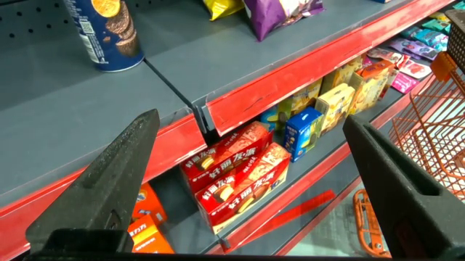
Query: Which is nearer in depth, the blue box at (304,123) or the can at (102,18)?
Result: the can
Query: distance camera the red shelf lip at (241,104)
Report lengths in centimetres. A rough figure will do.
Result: roughly 28 centimetres
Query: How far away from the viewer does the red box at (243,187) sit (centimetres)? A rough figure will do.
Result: roughly 52 centimetres
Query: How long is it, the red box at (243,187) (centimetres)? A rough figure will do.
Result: roughly 24 centimetres
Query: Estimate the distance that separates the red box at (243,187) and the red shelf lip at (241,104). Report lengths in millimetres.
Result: roughly 287 millimetres
